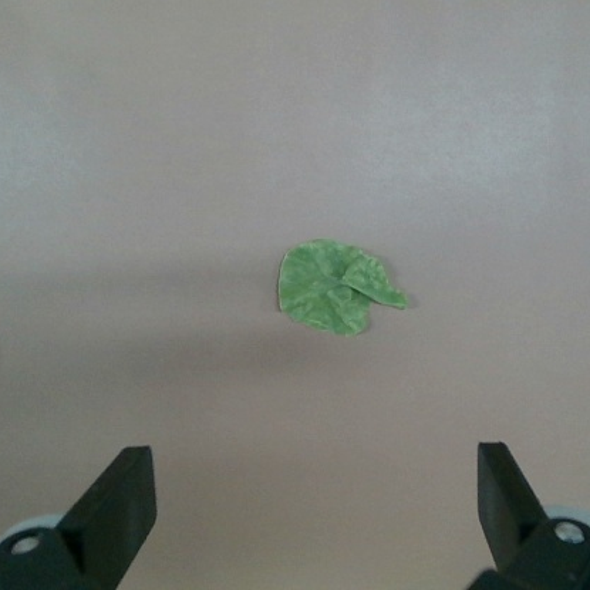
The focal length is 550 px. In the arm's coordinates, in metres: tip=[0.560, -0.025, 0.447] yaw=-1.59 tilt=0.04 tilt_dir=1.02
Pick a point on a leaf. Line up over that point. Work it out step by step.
Leaf: pixel (330, 283)
Where the gripper would land: (356, 267)
Offset right in the picture ≈ -0.030 m
Offset up in the picture ≈ -0.019 m
Picture right, in the arm's axes = (cos(yaw), sin(yaw)) = (cos(-1.59), sin(-1.59)) = (-0.019, -1.000)
Picture up, in the arm's axes = (-sin(yaw), cos(yaw)) = (1.000, -0.019)
Move = offset right · picture right + offset up · picture up = -0.030 · (-0.019, -1.000) + (-0.019) · (1.000, -0.019) = (-0.018, 0.030) m
Target = tip + move = (0.560, -0.025) + (-0.018, 0.030) = (0.542, 0.005) m
Distance to move = √((-0.018)² + 0.030²) = 0.035 m
Already lined up (within 0.02 m)? 0.035 ≥ 0.02, so no
